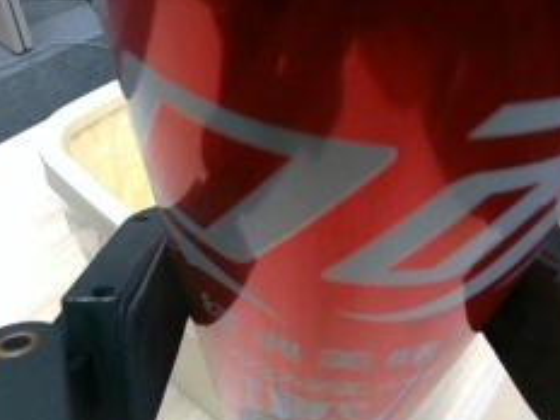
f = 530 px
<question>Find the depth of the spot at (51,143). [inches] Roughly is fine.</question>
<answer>8 in</answer>
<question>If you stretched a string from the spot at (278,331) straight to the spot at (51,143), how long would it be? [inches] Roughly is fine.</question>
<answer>7 in</answer>
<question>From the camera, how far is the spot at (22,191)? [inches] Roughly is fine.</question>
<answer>16 in</answer>
